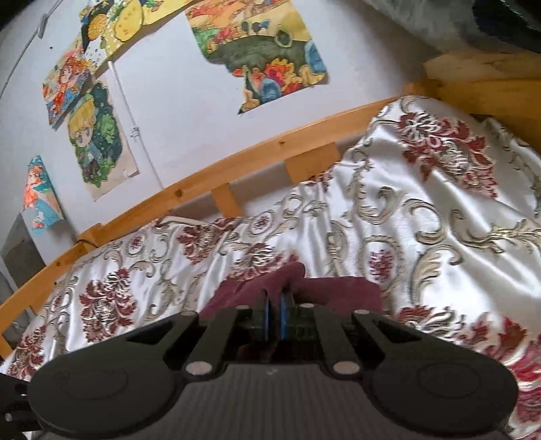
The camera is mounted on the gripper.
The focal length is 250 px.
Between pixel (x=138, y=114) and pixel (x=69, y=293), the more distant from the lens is pixel (x=138, y=114).
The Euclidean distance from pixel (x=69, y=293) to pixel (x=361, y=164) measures 681 millimeters.
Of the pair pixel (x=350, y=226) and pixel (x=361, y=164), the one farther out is pixel (x=361, y=164).
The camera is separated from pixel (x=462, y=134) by 257 millimeters.
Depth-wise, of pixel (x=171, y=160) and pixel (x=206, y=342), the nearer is pixel (x=206, y=342).
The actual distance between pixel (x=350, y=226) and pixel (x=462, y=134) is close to 220 millimeters.
